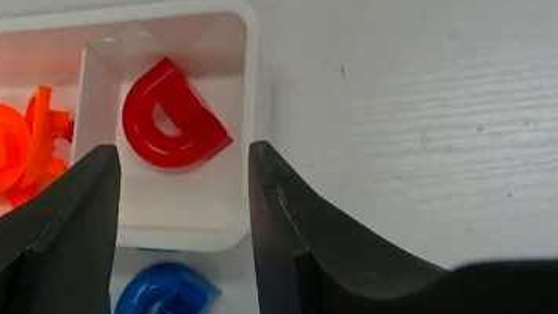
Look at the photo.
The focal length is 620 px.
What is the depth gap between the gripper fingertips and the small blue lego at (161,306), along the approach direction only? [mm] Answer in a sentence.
Along where the gripper points, the separation between its tips and the small blue lego at (161,306) is 13mm.
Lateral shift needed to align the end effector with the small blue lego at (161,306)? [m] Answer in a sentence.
With respect to the gripper tips, the lateral displacement of the small blue lego at (161,306) is 0.013m left.
